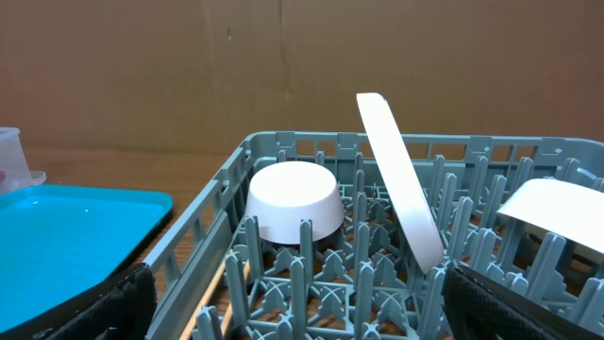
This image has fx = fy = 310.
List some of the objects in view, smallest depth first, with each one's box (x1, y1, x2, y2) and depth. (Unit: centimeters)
1. white plate: [357, 94, 444, 273], 22.4 cm
2. gray dish rack: [144, 131, 604, 340], 22.8 cm
3. white plate: [497, 178, 604, 253], 25.5 cm
4. white bowl: [245, 162, 344, 245], 32.3 cm
5. blue tray: [0, 185, 173, 332], 40.5 cm

